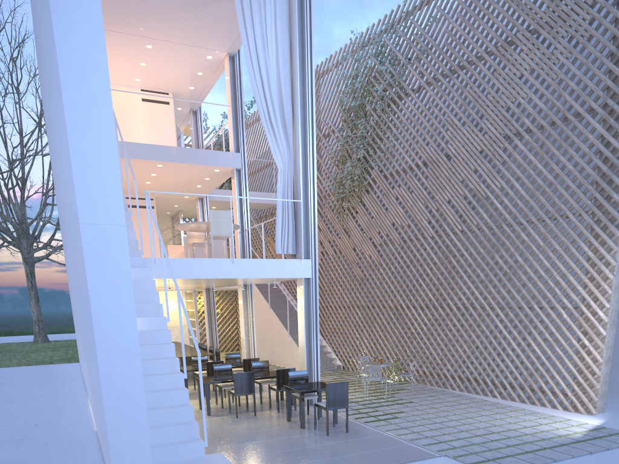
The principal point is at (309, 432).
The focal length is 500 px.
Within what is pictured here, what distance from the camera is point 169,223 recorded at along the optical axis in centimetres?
921

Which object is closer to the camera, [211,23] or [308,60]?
[308,60]

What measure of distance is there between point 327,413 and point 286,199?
2.00 meters

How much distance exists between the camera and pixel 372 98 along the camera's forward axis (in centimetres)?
605

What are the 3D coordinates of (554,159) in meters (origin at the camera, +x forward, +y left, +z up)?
(5.43, -2.67, 2.97)

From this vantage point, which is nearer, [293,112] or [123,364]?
[123,364]

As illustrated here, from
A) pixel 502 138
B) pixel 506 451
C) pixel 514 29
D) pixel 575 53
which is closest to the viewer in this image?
pixel 506 451

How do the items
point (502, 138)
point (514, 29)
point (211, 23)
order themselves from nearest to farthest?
point (502, 138) → point (211, 23) → point (514, 29)

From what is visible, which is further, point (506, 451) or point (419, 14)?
point (419, 14)

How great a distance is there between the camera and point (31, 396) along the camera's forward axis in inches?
234

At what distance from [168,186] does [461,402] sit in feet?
16.2

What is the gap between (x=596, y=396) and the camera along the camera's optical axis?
434 centimetres

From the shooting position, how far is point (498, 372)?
5085 mm

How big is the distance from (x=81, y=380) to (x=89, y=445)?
3696mm

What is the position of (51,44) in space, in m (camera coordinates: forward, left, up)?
(2.26, 1.17, 1.76)

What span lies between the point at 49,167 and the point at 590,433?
14.8 metres

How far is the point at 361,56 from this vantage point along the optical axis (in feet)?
19.4

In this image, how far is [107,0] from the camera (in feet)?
15.0

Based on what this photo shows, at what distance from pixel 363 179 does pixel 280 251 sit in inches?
99.2

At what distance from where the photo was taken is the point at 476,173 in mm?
5015

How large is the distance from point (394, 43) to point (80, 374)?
6.07 m

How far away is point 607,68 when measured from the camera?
12.7 ft

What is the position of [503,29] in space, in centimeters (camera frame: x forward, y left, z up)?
(446, -174, 361)
